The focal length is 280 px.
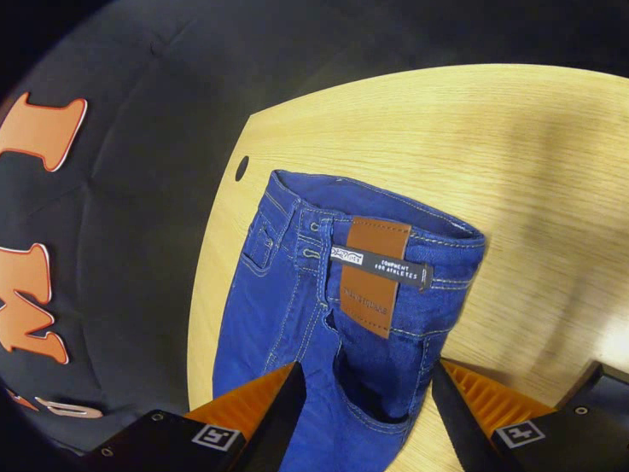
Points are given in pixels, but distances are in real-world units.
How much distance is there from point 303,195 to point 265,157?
186mm

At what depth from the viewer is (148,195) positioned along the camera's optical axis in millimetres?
524

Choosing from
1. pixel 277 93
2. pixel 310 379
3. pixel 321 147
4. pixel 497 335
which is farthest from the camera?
pixel 277 93

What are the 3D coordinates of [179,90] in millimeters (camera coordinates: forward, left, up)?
(464, 312, 357)

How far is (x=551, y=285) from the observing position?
9.3 cm

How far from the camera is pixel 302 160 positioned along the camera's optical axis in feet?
1.032

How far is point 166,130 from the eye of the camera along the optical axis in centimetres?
49.1

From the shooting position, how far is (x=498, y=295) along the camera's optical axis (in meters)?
0.115

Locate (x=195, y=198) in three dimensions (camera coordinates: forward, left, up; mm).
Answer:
(605, 286, 103)

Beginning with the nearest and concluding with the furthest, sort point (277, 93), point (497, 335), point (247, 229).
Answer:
1. point (497, 335)
2. point (247, 229)
3. point (277, 93)

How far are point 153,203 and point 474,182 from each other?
24.00 inches

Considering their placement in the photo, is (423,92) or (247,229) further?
(247,229)

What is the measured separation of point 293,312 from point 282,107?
40.2cm

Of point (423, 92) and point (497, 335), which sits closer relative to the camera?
point (497, 335)

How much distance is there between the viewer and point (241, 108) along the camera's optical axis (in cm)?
58.5

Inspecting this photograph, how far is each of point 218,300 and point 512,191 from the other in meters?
0.483

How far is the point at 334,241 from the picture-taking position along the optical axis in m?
0.162

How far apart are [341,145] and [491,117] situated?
0.150 metres

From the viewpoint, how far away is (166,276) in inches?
24.14

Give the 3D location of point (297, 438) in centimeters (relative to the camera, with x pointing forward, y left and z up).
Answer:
(18.3, 2.7, -20.5)

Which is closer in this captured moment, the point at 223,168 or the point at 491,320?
the point at 491,320

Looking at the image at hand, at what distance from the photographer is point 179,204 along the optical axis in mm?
582

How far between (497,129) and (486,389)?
0.558ft
